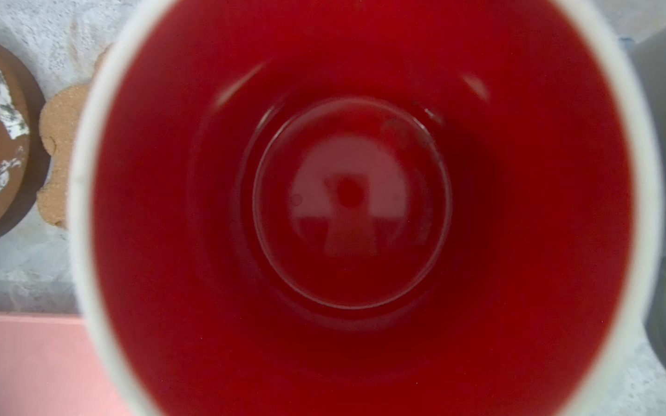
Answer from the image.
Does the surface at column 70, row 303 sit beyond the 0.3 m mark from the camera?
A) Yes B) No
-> B)
